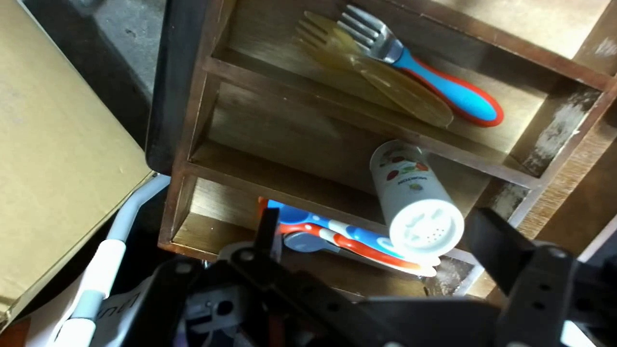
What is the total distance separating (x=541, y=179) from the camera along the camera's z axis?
235mm

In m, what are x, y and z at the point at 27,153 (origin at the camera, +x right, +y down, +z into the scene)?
(-0.299, -0.023, 0.373)

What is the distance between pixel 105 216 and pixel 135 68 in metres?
0.65

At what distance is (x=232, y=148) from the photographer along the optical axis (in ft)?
0.89

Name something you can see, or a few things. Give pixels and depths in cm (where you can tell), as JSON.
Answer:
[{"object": "white shaker", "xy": [420, 207], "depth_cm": 19.1}, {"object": "white-and-grey tube", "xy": [109, 260], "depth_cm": 40.9}, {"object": "wooden tray", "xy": [289, 99]}]

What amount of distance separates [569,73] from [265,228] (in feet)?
0.64

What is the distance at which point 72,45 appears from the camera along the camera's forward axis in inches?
36.04

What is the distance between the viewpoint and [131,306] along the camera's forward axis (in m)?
0.65

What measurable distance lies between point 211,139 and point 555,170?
0.24 meters

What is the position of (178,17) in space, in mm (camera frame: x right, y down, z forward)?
(-88, -104, 234)

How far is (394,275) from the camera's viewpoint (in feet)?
1.07

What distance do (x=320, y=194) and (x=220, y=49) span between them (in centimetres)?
11.9

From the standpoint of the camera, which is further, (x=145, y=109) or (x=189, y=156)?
(x=145, y=109)

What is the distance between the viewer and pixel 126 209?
46.1 cm

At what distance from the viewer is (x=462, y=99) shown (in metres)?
0.24

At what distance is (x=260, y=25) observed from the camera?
232 millimetres

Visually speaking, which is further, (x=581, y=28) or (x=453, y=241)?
(x=581, y=28)

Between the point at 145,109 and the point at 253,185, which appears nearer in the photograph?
the point at 253,185
